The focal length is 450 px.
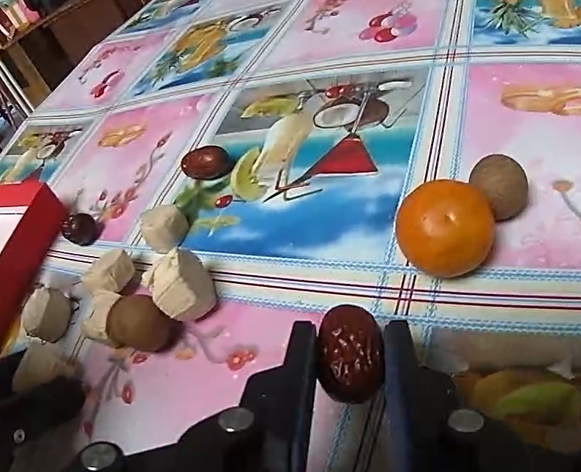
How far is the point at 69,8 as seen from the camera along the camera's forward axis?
1296mm

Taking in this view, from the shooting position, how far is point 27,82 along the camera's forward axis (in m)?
1.798

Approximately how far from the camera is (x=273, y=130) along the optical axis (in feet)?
0.757

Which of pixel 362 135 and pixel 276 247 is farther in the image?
pixel 362 135

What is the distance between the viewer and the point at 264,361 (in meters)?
0.147

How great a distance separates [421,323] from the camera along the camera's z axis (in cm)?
13.4

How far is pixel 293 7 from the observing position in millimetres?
342

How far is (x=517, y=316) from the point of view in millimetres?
122

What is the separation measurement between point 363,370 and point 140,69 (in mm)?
371

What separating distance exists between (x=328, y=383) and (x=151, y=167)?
0.192 m

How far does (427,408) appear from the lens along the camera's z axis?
76 millimetres

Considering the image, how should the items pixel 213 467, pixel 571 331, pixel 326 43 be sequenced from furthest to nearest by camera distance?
pixel 326 43
pixel 571 331
pixel 213 467

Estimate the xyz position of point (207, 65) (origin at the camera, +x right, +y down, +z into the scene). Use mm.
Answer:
(-66, -129, 323)

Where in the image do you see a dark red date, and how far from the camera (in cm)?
(347,359), 10.9 cm

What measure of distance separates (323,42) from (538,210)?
0.632ft

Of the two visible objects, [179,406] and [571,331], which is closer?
[571,331]

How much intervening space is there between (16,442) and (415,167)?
186mm

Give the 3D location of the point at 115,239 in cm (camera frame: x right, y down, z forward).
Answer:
(-9.3, 0.2, 22.7)
